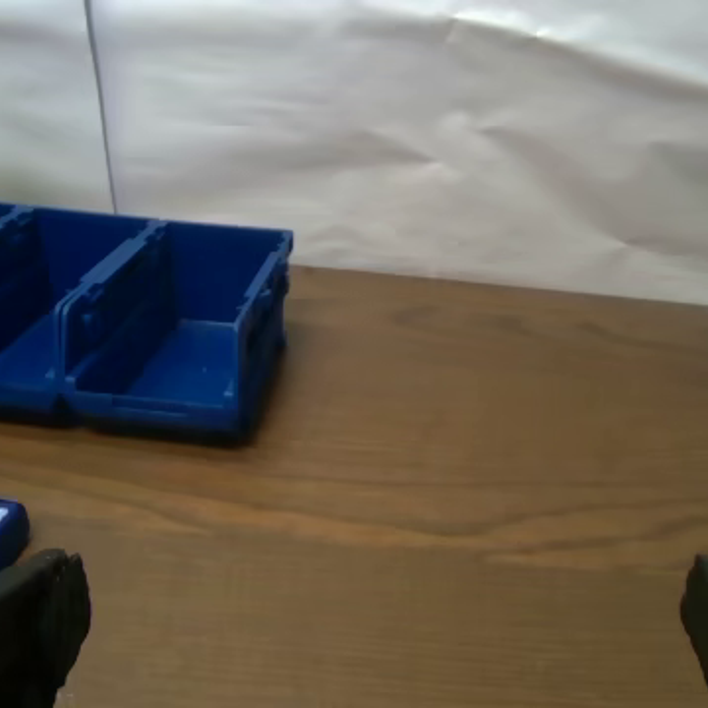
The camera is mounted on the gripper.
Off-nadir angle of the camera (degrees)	60
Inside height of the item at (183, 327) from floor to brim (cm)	7.9
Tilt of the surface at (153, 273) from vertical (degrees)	0
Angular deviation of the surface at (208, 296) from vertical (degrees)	4
